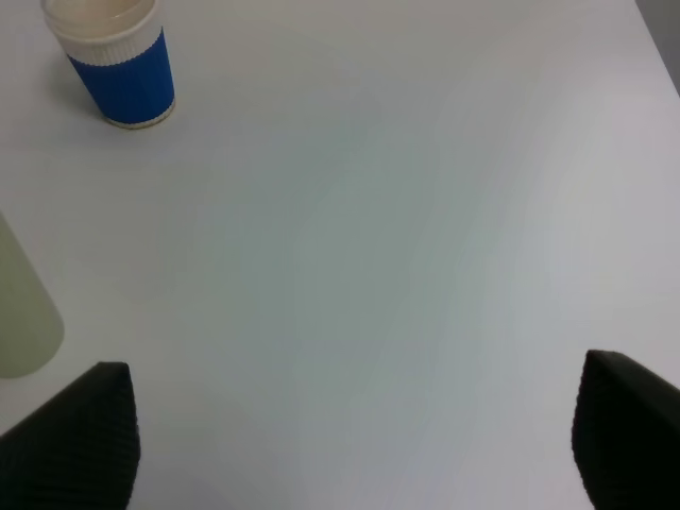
From the end effector fingertips to the blue-sleeved cup at (112, 39) it is 369 mm.
